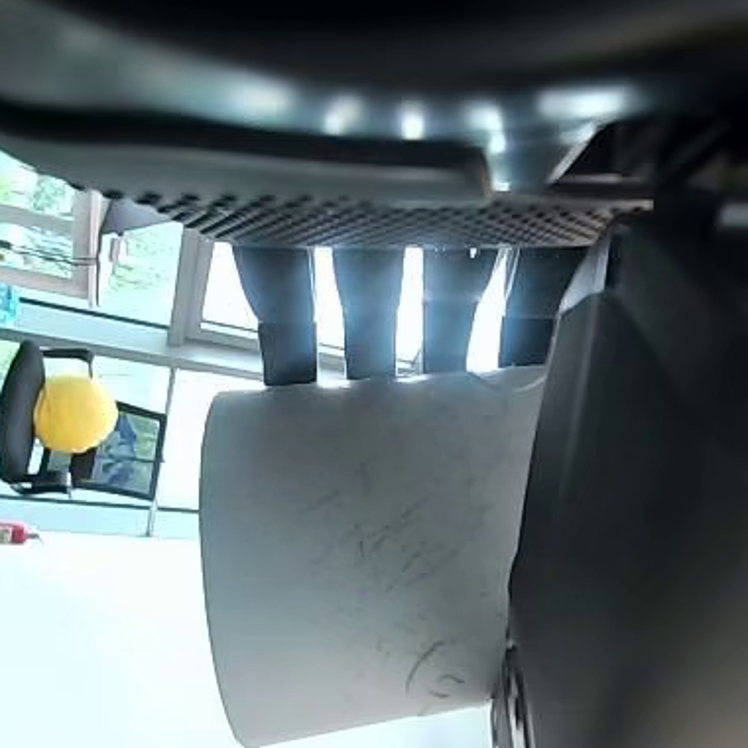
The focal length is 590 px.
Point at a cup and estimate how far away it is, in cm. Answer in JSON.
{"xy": [359, 560], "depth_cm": 9.9}
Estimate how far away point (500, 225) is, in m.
0.074
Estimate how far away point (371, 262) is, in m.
0.119
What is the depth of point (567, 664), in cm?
6.4
